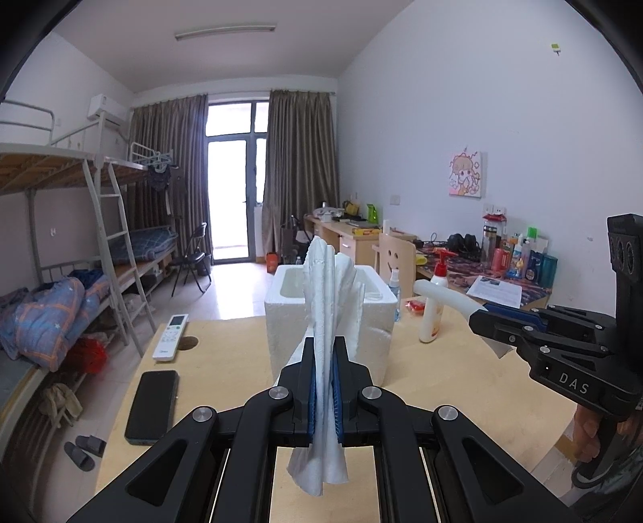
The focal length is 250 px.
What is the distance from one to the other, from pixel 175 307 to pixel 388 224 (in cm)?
218.4

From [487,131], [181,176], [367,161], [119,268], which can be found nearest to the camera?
[487,131]

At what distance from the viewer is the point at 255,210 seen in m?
3.578

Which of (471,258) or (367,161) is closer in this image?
(471,258)

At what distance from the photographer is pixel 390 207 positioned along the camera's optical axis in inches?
90.07

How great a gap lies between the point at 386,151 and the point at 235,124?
2426mm

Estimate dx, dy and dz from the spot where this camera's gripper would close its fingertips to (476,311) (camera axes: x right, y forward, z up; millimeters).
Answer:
(112, 24, 12)

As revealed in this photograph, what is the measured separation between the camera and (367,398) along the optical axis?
0.242 ft

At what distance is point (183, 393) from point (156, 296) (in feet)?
8.786

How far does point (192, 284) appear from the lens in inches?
110.27

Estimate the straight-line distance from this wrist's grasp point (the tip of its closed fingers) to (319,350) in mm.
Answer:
33

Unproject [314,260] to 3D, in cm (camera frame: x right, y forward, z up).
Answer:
(-0.5, 11.8, 0.9)

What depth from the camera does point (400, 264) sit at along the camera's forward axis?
1156mm

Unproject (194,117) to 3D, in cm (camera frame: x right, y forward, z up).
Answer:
(-188.9, 268.0, 238.5)

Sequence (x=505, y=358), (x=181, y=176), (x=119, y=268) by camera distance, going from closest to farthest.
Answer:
1. (x=505, y=358)
2. (x=119, y=268)
3. (x=181, y=176)

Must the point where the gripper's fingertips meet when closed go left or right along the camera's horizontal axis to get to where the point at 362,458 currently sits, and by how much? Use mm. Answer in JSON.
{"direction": "right", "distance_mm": 48}

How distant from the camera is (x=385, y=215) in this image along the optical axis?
2387 millimetres

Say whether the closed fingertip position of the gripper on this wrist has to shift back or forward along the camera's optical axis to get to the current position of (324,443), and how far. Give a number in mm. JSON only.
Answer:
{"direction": "back", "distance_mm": 43}

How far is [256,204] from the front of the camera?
3561 mm

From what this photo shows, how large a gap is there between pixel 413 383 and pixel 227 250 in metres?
3.744

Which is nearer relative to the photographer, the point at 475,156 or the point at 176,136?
the point at 475,156

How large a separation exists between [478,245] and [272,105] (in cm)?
338.7

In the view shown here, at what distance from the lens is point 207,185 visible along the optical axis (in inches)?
124.44

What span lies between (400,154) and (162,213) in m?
3.227

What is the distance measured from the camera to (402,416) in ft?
0.209

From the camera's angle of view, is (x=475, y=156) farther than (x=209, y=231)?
No

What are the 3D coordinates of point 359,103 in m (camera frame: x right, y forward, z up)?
(0.458, 2.525, 2.228)
